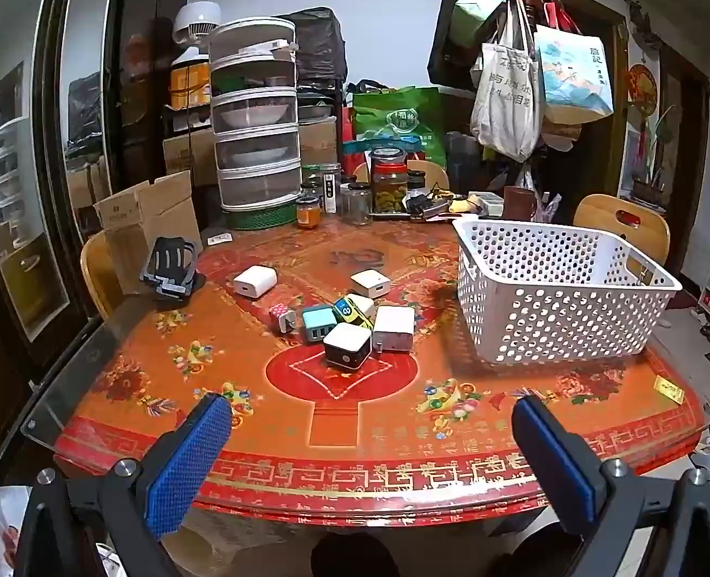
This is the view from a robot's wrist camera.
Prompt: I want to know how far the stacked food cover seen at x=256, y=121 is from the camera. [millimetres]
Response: Somewhere near 771 millimetres.

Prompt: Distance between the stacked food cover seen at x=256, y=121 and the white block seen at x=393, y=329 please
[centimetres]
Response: Around 68.7 centimetres, point to point.

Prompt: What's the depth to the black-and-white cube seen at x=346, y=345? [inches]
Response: 14.9 inches or so.

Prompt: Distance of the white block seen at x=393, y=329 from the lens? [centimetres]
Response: Around 40.4 centimetres.

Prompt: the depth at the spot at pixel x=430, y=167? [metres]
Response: It's about 1.292 metres away.

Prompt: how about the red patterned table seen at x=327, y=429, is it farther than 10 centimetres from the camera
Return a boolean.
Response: True

